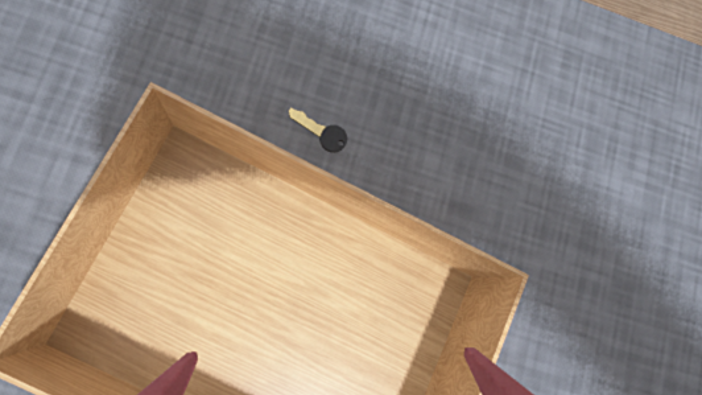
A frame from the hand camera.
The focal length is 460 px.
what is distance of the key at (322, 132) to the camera I'd say 306 mm.
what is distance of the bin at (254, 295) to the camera I'd say 281 mm.
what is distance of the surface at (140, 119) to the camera I'd say 233 mm.
